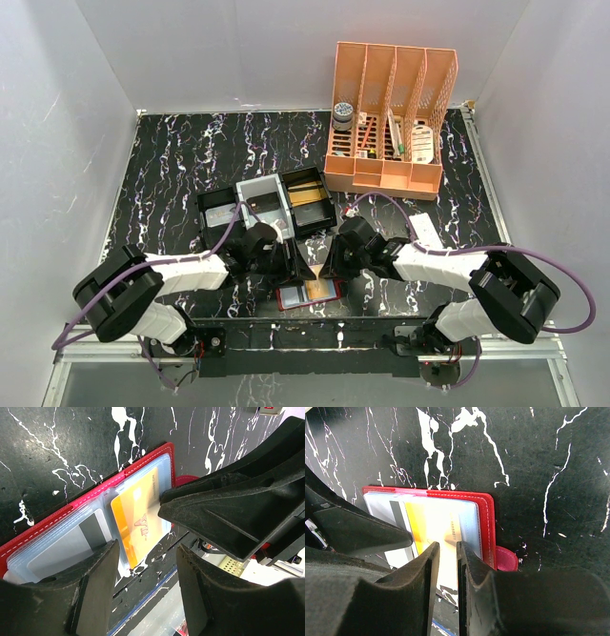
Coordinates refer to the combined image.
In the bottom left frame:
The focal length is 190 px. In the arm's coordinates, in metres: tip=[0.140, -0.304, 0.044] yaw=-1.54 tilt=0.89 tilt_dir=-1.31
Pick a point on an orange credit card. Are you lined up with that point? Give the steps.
Orange credit card: pixel (138, 521)
Where the gripper would land if lowered vertically: (129, 536)
Error right in the image ~ 0.011 m
Error up in the image ~ 0.009 m
Image right, in the arm's axes = (cos(yaw), sin(yaw)) = (cos(-1.54), sin(-1.54)) = (0.031, -1.000)
Image up, in the arm's axes = (-sin(yaw), cos(yaw)) = (1.000, 0.031)
Move = error right * image right + error up * image up = 0.011 * (0.031, -1.000) + 0.009 * (1.000, 0.031) = (0.009, -0.011) m
Target = tip + move = (0.140, -0.304) + (0.009, -0.011) = (0.149, -0.315) m
Distance to move = sqrt(0.009**2 + (-0.011)**2) = 0.014 m
Lined up (within 0.02 m)? 0.014 < 0.02, so yes
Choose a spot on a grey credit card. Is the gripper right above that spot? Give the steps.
Grey credit card: pixel (66, 548)
Where the gripper would land if lowered vertically: (129, 536)
Error right in the image ~ -0.051 m
Error up in the image ~ 0.027 m, ignoring height (the point only appears below the landing spot because of the viewpoint)
Image right, in the arm's axes = (cos(yaw), sin(yaw)) = (cos(-1.54), sin(-1.54)) = (0.031, -1.000)
Image up, in the arm's axes = (-sin(yaw), cos(yaw)) = (1.000, 0.031)
Move = error right * image right + error up * image up = -0.051 * (0.031, -1.000) + 0.027 * (1.000, 0.031) = (0.025, 0.052) m
Target = tip + move = (0.140, -0.304) + (0.025, 0.052) = (0.165, -0.252) m
Distance to move = sqrt(0.025**2 + 0.052**2) = 0.058 m
Lined up (within 0.02 m)? 0.058 >= 0.02, so no
